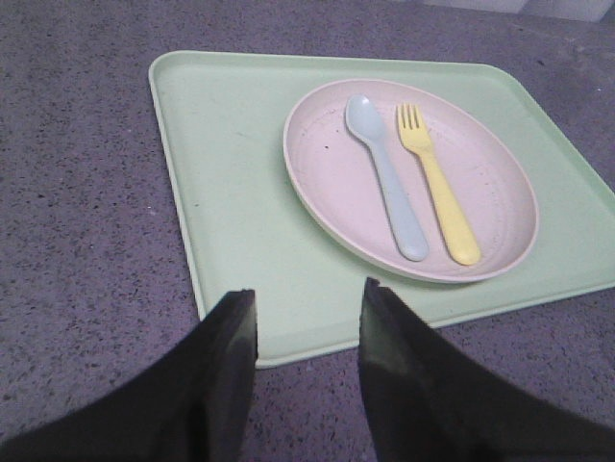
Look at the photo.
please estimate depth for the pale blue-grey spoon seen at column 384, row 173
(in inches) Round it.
14 in

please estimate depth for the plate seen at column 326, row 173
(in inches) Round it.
14 in

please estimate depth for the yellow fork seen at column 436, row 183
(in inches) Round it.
14 in

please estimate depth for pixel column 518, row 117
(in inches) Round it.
19 in

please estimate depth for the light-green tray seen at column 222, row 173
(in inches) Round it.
13 in

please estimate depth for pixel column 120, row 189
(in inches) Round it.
12 in

